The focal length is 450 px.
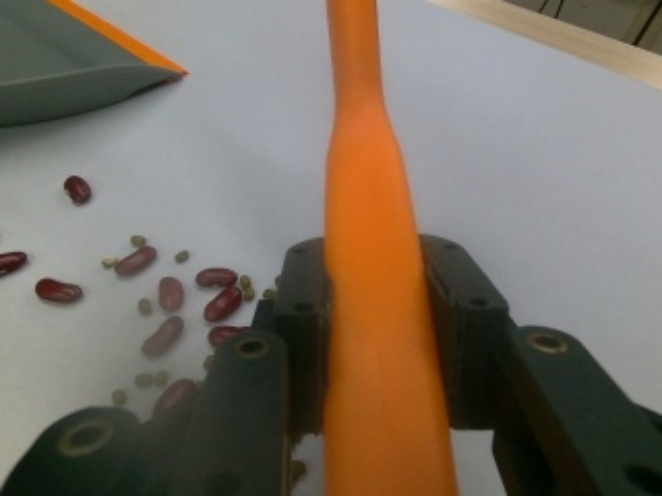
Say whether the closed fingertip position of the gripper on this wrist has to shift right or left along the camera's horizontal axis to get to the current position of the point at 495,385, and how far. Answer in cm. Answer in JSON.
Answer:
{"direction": "right", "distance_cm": 1.9}

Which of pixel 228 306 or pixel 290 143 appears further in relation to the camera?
pixel 290 143

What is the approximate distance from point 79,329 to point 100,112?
126mm

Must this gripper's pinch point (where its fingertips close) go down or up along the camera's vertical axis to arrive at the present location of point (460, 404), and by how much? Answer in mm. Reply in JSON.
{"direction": "down", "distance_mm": 21}

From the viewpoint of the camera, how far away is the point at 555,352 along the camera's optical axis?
0.218 feet

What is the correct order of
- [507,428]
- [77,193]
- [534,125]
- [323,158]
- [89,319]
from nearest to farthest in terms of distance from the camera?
1. [507,428]
2. [89,319]
3. [77,193]
4. [323,158]
5. [534,125]

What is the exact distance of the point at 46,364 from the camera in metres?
0.15

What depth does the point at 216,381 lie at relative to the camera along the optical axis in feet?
0.21

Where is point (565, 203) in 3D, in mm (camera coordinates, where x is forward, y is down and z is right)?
(210, -21, 110)

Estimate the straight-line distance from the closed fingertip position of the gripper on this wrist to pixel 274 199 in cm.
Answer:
9.7

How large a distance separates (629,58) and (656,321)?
262 millimetres

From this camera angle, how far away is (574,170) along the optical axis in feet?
0.74

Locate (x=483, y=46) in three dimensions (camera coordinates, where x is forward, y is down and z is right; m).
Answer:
(0.297, -0.134, 0.101)

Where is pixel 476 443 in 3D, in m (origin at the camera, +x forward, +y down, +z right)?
(0.132, 0.057, 0.043)

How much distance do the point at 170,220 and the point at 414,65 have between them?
18.1cm

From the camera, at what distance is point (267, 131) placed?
228mm

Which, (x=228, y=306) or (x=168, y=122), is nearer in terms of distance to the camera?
(x=228, y=306)

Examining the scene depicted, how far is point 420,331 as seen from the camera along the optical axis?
8.0 centimetres

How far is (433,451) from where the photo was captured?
0.07 metres

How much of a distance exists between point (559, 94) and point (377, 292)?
0.25 metres

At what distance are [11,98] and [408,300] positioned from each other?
207 millimetres

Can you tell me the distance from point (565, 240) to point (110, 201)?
0.20 metres

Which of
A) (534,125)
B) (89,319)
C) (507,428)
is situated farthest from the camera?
(534,125)

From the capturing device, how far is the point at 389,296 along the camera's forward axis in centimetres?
8.2

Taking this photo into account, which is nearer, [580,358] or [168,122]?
[580,358]

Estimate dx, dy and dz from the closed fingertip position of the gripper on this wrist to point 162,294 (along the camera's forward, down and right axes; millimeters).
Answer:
(50, 11, -70)

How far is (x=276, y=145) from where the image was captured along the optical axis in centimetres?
22.1
